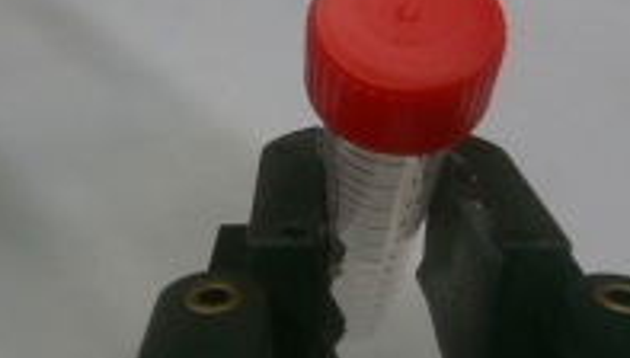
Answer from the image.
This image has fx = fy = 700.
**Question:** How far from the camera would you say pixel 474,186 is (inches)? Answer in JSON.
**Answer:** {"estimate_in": 3.3}

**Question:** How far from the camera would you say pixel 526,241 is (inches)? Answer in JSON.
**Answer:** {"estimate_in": 3.0}

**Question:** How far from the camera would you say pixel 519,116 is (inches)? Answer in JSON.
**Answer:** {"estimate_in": 12.3}

